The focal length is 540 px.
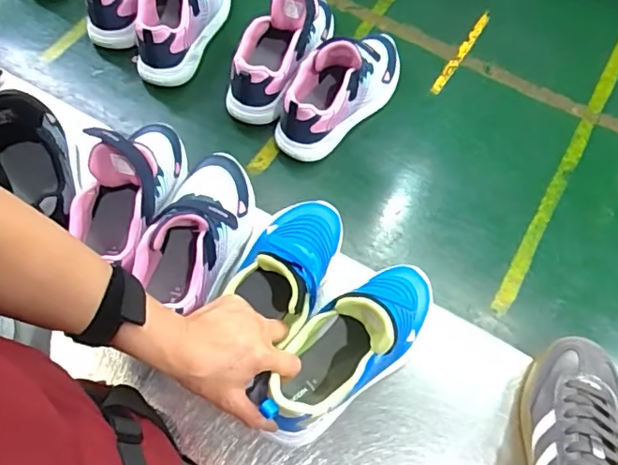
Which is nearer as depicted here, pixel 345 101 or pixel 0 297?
pixel 0 297

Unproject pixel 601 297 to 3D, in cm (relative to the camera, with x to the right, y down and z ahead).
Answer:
(34.5, 7.7, 63.2)

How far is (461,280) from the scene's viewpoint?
0.649 m

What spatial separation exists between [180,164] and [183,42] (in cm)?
19.9

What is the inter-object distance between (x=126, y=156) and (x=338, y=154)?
0.293 m

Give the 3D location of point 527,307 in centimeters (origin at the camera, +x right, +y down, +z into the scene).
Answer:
(25.8, 8.9, 63.3)

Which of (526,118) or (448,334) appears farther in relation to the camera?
(526,118)

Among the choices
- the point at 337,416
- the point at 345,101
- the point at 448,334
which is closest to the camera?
the point at 337,416

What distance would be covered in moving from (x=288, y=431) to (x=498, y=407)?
0.726 ft

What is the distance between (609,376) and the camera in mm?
531

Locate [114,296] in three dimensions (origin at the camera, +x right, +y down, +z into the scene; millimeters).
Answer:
(-151, 50, 417)

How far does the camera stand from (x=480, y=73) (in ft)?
2.618

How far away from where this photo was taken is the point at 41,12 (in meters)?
0.830

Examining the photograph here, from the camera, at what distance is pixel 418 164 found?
713mm

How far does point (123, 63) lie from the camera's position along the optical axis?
774mm

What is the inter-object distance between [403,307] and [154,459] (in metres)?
0.272

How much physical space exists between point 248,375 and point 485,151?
0.458 m

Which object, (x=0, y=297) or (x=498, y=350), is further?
(x=498, y=350)

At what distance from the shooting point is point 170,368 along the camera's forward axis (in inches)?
17.38

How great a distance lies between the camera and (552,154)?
0.731 metres

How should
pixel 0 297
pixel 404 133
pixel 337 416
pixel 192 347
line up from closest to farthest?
pixel 0 297, pixel 192 347, pixel 337 416, pixel 404 133

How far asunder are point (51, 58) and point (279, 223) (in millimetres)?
480

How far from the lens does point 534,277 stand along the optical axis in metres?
0.653
